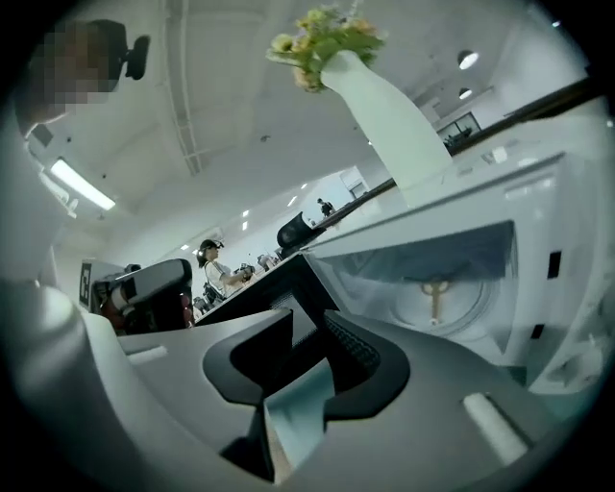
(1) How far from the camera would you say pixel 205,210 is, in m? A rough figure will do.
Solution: I'd say 2.57 metres.
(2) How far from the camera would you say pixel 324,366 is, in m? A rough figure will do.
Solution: I'd say 0.27 metres.
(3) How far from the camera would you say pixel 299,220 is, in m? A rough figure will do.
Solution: I'd say 0.90 metres.
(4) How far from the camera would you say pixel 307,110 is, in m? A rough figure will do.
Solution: I'd say 2.44 metres.
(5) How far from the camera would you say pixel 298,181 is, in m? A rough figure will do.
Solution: I'd say 3.46 metres.
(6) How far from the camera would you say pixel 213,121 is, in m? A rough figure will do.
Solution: I'd say 1.74 metres.
